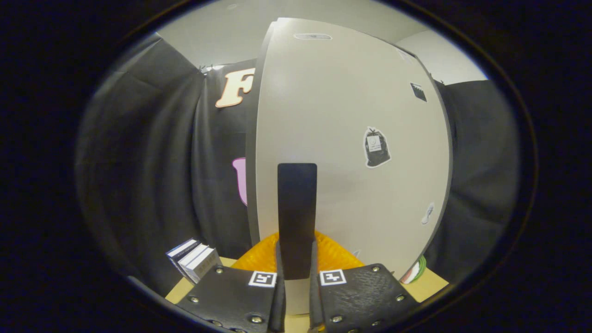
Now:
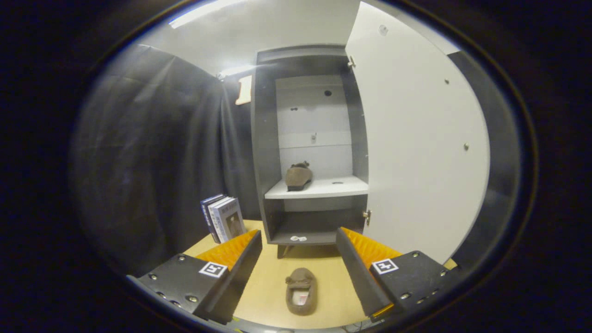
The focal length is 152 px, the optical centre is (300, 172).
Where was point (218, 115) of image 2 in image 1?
[191, 120]
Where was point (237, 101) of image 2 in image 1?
[217, 103]
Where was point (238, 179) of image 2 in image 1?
[213, 209]
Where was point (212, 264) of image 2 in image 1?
on the gripper
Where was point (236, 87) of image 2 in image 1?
[220, 83]
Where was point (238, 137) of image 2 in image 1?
[213, 152]
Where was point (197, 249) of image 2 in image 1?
[178, 295]
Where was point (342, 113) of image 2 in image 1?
hidden
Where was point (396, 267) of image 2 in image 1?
on the gripper
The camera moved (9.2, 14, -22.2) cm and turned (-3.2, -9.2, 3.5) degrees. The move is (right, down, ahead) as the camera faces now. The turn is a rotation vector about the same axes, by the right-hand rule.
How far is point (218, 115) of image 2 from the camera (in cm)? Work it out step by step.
In image 1: (191, 120)
Lens distortion: too large to triangulate
Depth by eye ~ 85.6 cm
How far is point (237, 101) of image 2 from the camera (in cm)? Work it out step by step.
In image 1: (217, 103)
Lens distortion: too large to triangulate
Depth by eye ~ 86.8 cm
